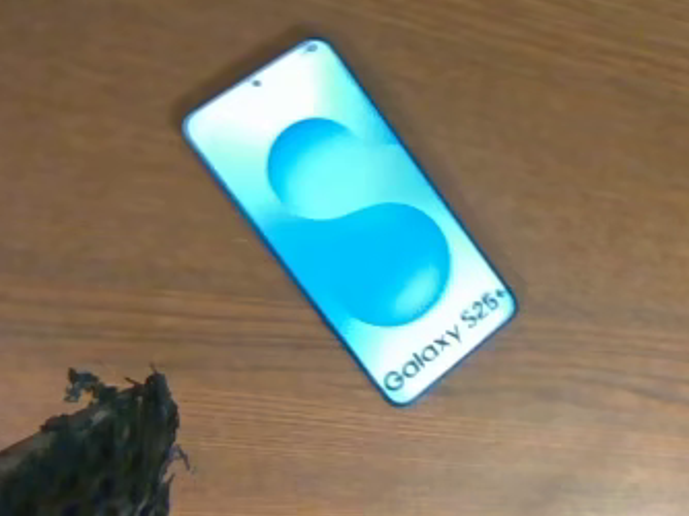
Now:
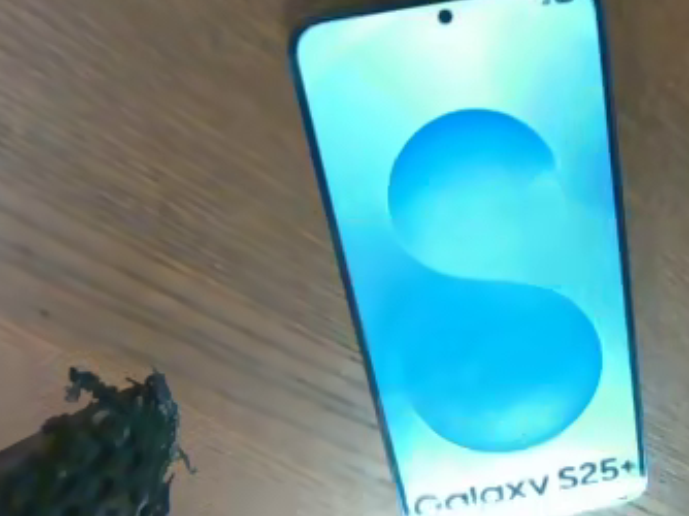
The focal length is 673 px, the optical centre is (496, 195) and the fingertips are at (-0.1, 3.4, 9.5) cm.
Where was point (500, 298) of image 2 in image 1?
[364, 220]
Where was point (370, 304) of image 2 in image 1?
[292, 257]
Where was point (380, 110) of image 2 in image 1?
[246, 143]
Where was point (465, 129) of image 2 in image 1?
[296, 135]
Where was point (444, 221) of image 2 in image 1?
[312, 190]
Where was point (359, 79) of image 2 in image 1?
[227, 131]
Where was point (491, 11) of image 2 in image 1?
[279, 70]
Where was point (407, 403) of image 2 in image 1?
[344, 312]
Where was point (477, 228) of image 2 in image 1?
[332, 185]
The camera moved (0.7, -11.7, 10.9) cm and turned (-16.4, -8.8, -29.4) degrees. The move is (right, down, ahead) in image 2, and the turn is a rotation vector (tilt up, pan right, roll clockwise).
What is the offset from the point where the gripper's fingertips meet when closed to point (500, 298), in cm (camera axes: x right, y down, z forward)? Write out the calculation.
Match in image 1: (364, 220)
Lens distortion: small
Corrected for the turn = (364, 220) rotated by (16.4, 8.8, 29.4) degrees = (516, -11)
Disparity in y = -11 - 298 = -309 px
Pixels from centre = -11 - 195 = -206 px
Depth = (focal length × move down - pixels from centre × move ahead) / disparity = (673 × (-11.7) - (-206) × 10.9) / (-309) = (-7874.1 - (-2245.4)) / (-309) = -5628.7 / (-309) = 18.2 cm
Right of the camera = (x - centre x) × depth / focal length = (500 - 496) × 18.2 / 673 = 0.1 cm
Down from the camera = (y - centre y) × depth / focal length = (298 - 195) × 18.2 / 673 = 2.8 cm
Offset = (right, down, depth) - fingertips = (0.1, 2.8, 18.2) - (-0.1, 3.4, 9.5) = (0.2, -0.6, 8.7) cm
Between the fingers? no
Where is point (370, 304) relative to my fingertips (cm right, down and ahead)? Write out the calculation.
Match in image 1: (292, 257)
Lens distortion: small
Corrected for the turn = (292, 257) rotated by (16.4, 8.8, 29.4) degrees = (437, -12)
Disparity in y = -12 - 304 = -316 px
Pixels from centre = -12 - 195 = -207 px
Depth = (focal length × move down - pixels from centre × move ahead) / disparity = (673 × (-11.7) - (-207) × 10.9) / (-316) = (-7874.1 - (-2256.3)) / (-316) = -5617.8 / (-316) = 17.8 cm
Right of the camera = (x - centre x) × depth / focal length = (370 - 496) × 17.8 / 673 = -3.3 cm
Down from the camera = (y - centre y) × depth / focal length = (304 - 195) × 17.8 / 673 = 2.9 cm
Offset = (right, down, depth) - fingertips = (-3.3, 2.9, 17.8) - (-0.1, 3.4, 9.5) = (-3.2, -0.5, 8.3) cm
Between the fingers? no
